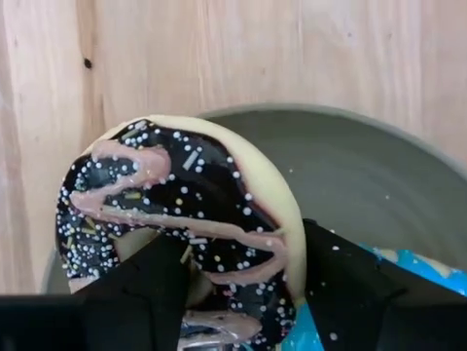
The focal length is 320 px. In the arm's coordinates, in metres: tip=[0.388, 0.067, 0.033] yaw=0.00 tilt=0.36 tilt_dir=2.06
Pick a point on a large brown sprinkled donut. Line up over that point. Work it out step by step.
Large brown sprinkled donut: pixel (170, 175)
Where the gripper would land: (243, 231)
Offset right in the picture ~ -0.016 m
Offset up in the picture ~ 0.020 m
Picture right, in the arm's axes = (cos(yaw), sin(yaw)) = (cos(0.00), sin(0.00)) = (1.000, 0.000)
Picture up, in the arm's axes = (-sin(yaw), cos(yaw)) = (0.000, 1.000)
Move = offset right * picture right + offset up * picture up = -0.016 * (1.000, 0.000) + 0.020 * (0.000, 1.000) = (-0.016, 0.020) m
Target = tip + move = (0.388, 0.067) + (-0.016, 0.020) = (0.372, 0.087) m
Distance to move = sqrt((-0.016)**2 + 0.020**2) = 0.026 m
Lined up to begin with (within 0.02 m)? 0.026 >= 0.02, so no
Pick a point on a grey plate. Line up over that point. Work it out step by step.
Grey plate: pixel (380, 189)
Where the gripper would land: (243, 231)
Offset right in the picture ~ 0.054 m
Offset up in the picture ~ 0.013 m
Picture right, in the arm's axes = (cos(yaw), sin(yaw)) = (cos(0.00), sin(0.00)) = (1.000, 0.000)
Picture up, in the arm's axes = (-sin(yaw), cos(yaw)) = (0.000, 1.000)
Move = offset right * picture right + offset up * picture up = 0.054 * (1.000, 0.000) + 0.013 * (0.000, 1.000) = (0.054, 0.013) m
Target = tip + move = (0.388, 0.067) + (0.054, 0.013) = (0.442, 0.080) m
Distance to move = sqrt(0.054**2 + 0.013**2) = 0.056 m
Lined up to begin with (within 0.02 m)? 0.056 >= 0.02, so no
